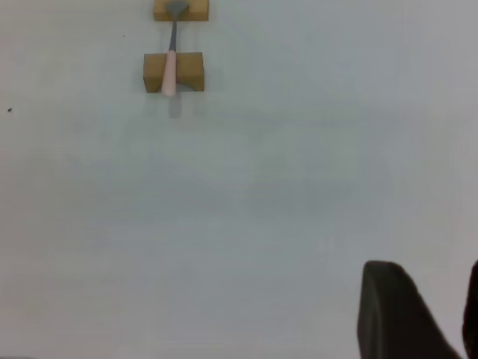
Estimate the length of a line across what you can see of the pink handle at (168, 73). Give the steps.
Actual size ≈ 4.8 cm
Opposite edges: (168, 51), (168, 96)
Size in the image = 96 − 51 = 45 px
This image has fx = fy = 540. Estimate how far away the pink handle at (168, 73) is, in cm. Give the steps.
Distance from the camera = focal length × actual size / size in the image = 540 × 4.8 / 45 = 57.6 cm
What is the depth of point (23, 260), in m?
0.482
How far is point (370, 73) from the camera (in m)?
0.582
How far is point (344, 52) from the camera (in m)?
0.597
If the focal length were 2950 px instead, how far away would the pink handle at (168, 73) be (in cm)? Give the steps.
Distance from the camera = focal length × actual size / size in the image = 2950 × 4.8 / 45 = 314.7 cm
